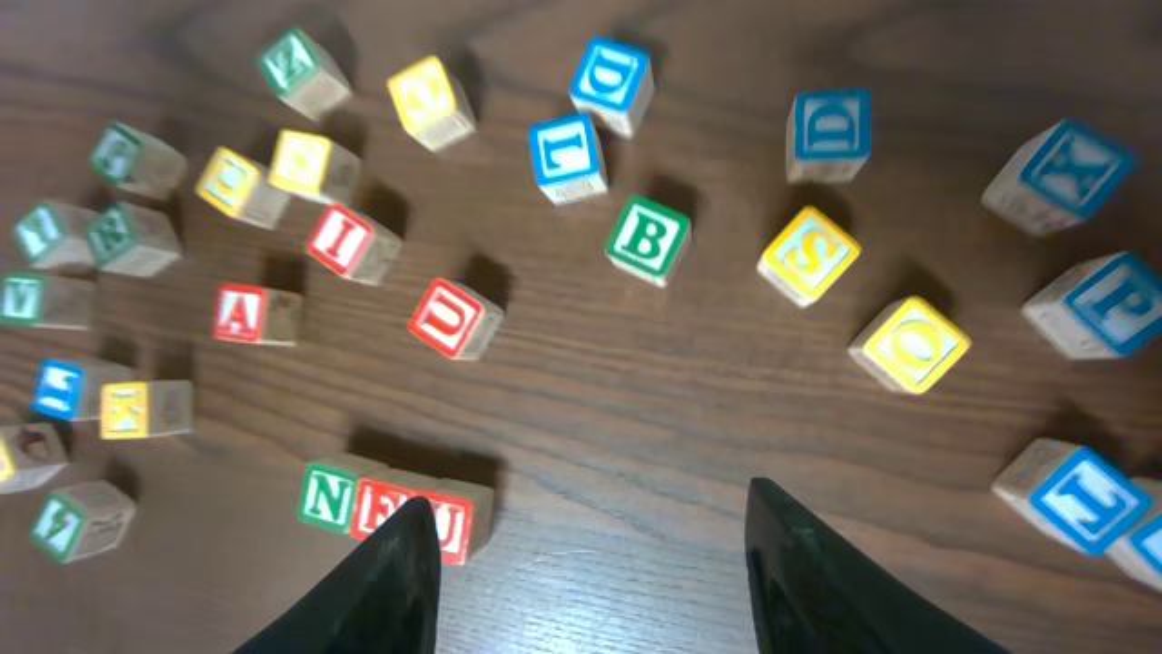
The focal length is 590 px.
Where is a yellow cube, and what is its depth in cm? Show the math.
Pixel: (812, 251)
Opposite edges: (779, 288), (836, 225)
Apparent span = √((836 - 779)² + (288 - 225)²) = 85 px
Actual span ≈ 3.5 cm
Distance = focal length · actual span / apparent span = 590 · 3.5 / 85 = 24.3 cm
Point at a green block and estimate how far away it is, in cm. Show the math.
Pixel: (650, 233)
Opposite edges: (632, 274), (664, 206)
Apparent span = √((664 - 632)² + (274 - 206)²) = 75 px
Actual span ≈ 3.3 cm
Distance = focal length · actual span / apparent span = 590 · 3.3 / 75 = 26.0 cm
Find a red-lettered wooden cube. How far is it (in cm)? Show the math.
Pixel: (454, 324)
Opposite edges: (421, 300), (488, 341)
Apparent span = √((488 - 421)² + (341 - 300)²) = 79 px
Actual span ≈ 3.8 cm
Distance = focal length · actual span / apparent span = 590 · 3.8 / 79 = 28.4 cm
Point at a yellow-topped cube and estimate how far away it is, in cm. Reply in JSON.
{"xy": [425, 89], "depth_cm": 29.4}
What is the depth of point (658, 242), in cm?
26.3
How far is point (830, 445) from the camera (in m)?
0.269
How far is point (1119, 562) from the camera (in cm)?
23.8
